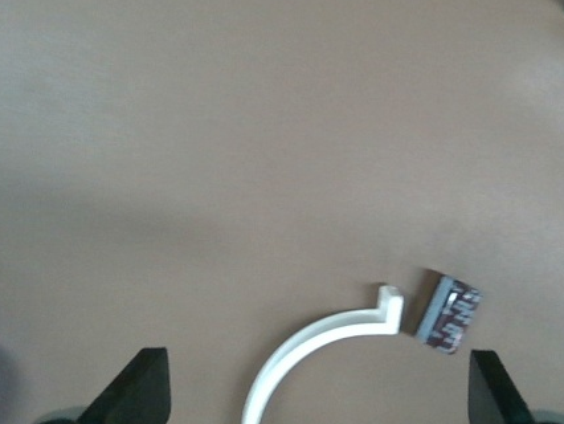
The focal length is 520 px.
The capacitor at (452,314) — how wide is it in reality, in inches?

1.3 in

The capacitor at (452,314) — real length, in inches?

1.9 in

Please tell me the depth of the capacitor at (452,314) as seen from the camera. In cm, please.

34.4 cm

